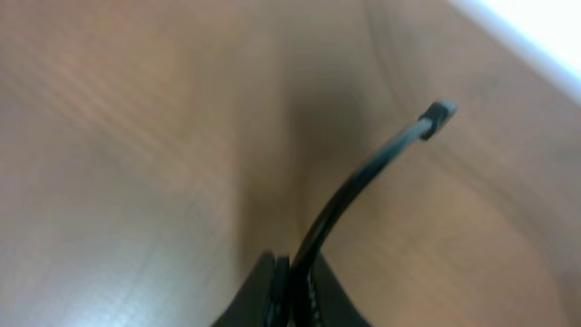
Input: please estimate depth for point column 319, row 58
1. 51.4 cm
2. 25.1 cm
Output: 2
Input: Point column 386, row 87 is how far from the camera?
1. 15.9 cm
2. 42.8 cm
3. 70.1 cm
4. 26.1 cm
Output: 4
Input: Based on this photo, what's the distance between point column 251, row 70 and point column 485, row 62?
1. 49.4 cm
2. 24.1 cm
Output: 2
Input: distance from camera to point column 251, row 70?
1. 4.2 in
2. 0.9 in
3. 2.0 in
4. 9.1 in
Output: 4
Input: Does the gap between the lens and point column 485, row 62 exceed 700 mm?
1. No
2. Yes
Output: 1
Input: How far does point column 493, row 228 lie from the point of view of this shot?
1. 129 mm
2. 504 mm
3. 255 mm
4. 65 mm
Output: 3
